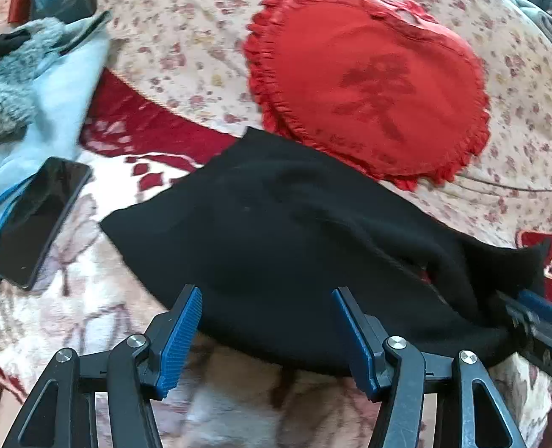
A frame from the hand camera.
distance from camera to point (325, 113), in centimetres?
34.9
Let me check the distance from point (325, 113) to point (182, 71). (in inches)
11.9
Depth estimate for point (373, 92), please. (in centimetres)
31.5
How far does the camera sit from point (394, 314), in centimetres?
17.7
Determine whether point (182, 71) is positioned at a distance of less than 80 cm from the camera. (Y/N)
Y
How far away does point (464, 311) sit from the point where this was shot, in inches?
8.1
